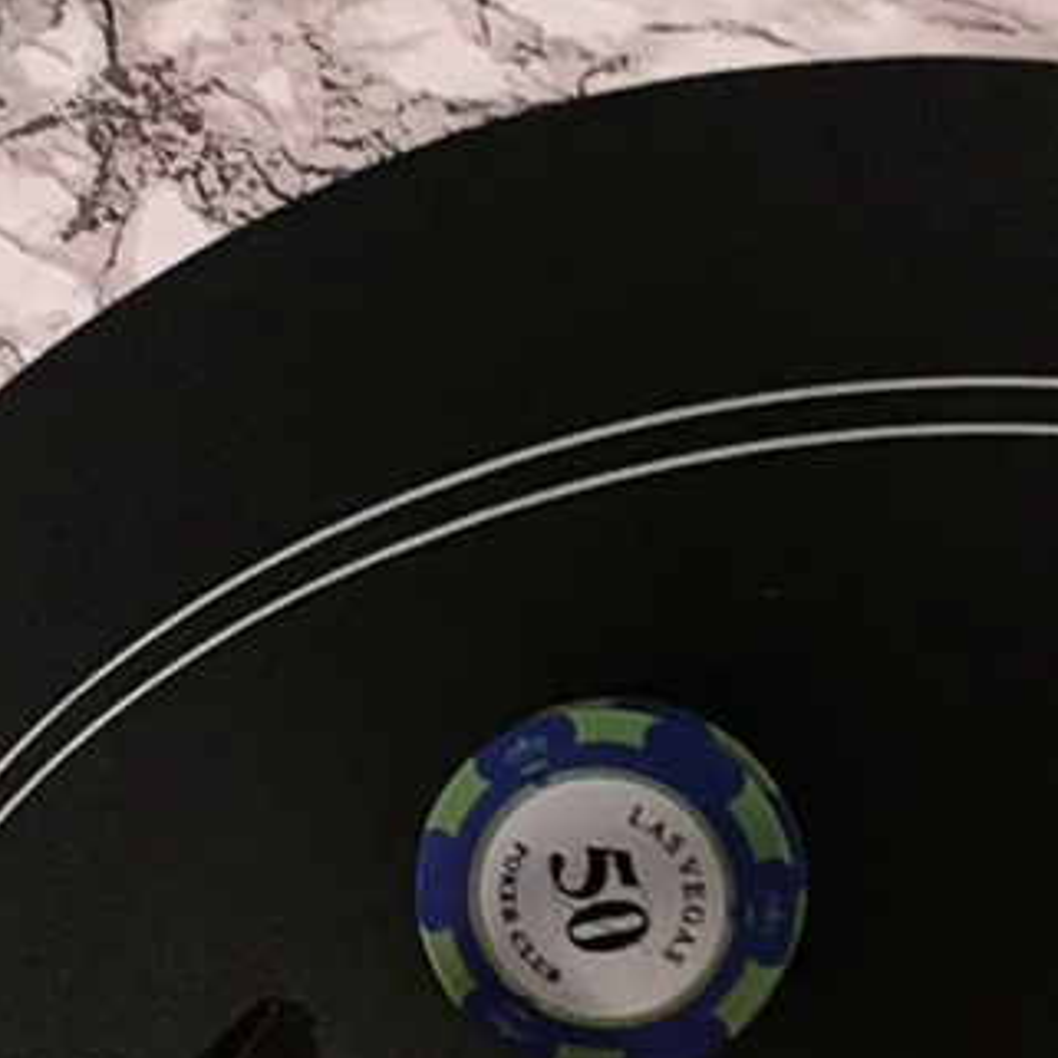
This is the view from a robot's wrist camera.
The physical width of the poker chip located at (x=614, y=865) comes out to 3.9 cm.
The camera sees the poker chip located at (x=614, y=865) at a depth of 11.2 cm.
